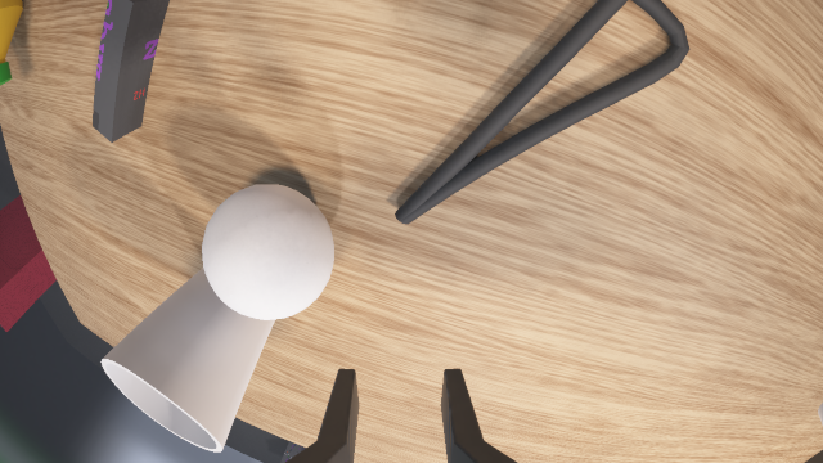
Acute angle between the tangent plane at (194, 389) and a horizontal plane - 83°
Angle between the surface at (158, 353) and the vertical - 7°
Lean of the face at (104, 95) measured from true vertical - 90°
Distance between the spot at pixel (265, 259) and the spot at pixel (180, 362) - 6.6 cm
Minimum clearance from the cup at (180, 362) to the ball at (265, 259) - 1.6 cm
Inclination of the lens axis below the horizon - 54°
